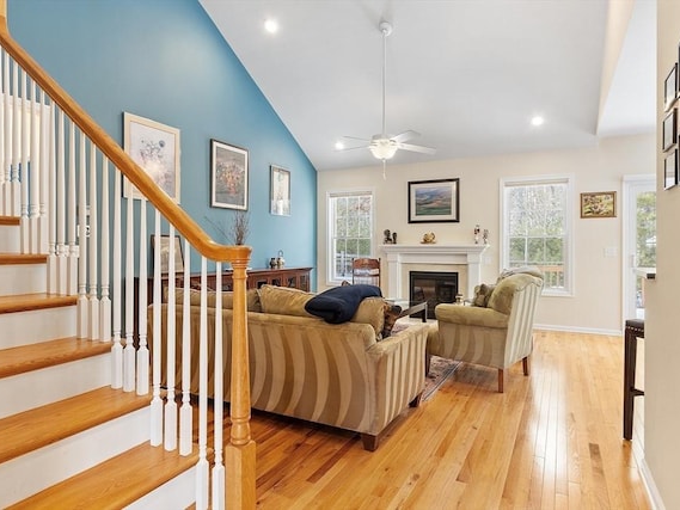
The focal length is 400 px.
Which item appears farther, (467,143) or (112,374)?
(467,143)

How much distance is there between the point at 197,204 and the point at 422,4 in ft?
11.4

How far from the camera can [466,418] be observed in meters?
2.90

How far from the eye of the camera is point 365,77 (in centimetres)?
539

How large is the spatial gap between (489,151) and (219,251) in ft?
18.8

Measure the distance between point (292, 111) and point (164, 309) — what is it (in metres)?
4.25

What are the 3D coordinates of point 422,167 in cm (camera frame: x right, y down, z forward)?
(141, -149, 688)

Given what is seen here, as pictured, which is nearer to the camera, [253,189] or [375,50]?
[375,50]

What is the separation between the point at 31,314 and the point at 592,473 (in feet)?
9.52

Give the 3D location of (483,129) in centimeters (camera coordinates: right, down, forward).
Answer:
(211, -184, 588)

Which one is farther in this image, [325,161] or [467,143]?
[325,161]

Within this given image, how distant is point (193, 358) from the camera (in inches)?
120

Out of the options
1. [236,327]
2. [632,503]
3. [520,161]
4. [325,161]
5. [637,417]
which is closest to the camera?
[236,327]

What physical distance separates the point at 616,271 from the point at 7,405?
6.42 metres

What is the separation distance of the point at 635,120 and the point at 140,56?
579 centimetres

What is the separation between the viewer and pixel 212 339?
307 cm

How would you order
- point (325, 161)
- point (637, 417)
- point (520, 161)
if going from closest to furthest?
1. point (637, 417)
2. point (520, 161)
3. point (325, 161)

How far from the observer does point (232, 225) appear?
18.8 feet

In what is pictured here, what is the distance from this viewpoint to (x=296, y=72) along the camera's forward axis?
563 cm

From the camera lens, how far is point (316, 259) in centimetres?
782

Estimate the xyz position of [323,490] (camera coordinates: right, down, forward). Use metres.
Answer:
(-0.08, 1.20, 2.06)

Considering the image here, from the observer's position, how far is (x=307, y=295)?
2715 millimetres

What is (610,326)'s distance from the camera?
553 centimetres
